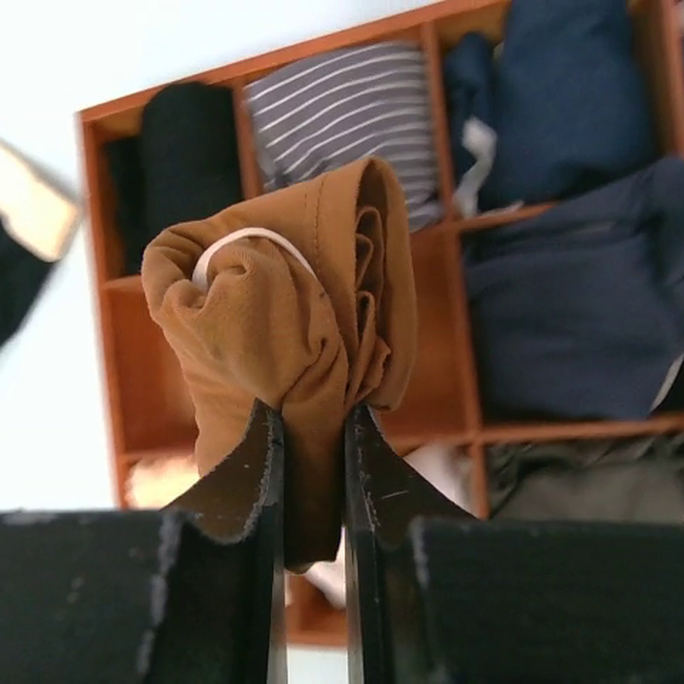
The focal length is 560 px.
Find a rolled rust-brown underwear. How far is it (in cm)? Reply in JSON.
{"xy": [289, 299], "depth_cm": 12.7}
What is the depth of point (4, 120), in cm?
36.6
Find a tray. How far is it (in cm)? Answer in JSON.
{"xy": [111, 356], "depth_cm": 27.4}
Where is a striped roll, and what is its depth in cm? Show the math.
Pixel: (339, 100)
Endpoints: (258, 156), (432, 131)
Apparent span = √((432 − 258)² + (156 − 131)²) = 176 px
True span ≈ 7.6 cm
Distance from the camera = focal length × true span / apparent span = 560 × 7.6 / 176 = 24.2 cm
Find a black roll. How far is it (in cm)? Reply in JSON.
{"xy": [187, 150], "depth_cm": 24.6}
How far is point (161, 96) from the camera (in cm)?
24.8
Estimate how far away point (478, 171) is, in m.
0.230
